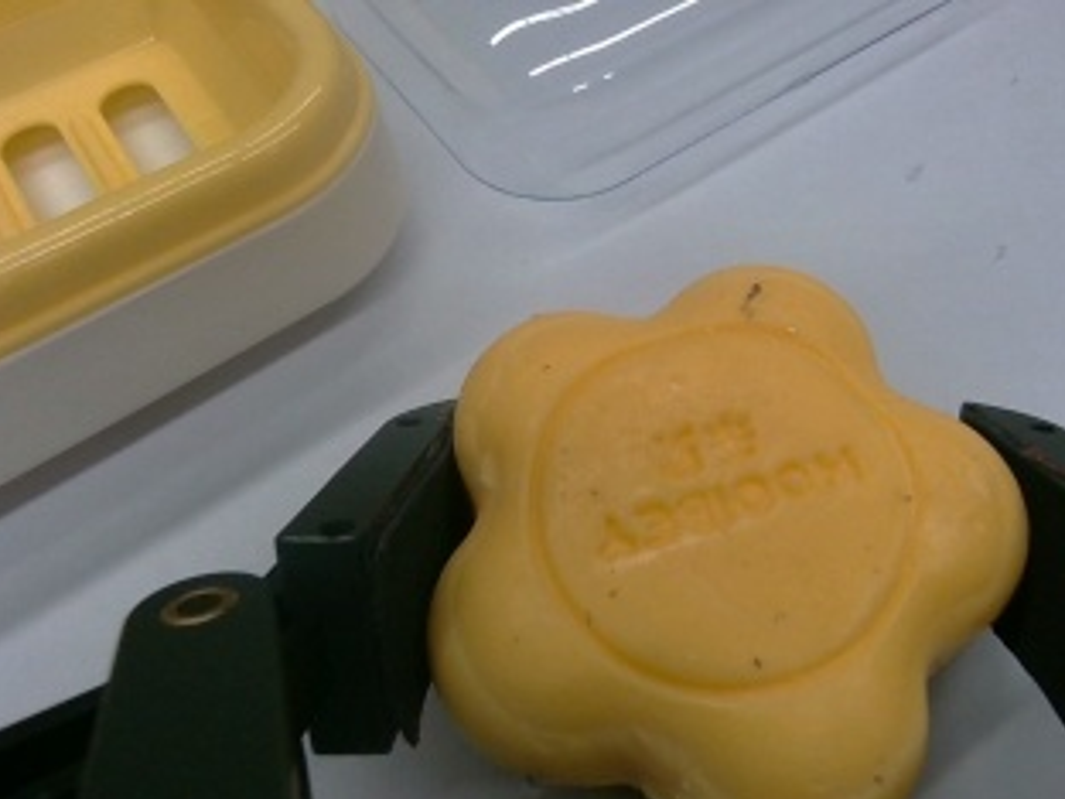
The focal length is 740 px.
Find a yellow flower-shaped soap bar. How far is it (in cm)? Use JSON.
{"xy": [739, 554], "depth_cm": 6.1}
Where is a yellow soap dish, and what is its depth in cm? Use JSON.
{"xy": [162, 189], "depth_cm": 8.8}
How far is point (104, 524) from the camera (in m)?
0.106
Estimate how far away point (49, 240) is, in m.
0.084
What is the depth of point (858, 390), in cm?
6.8
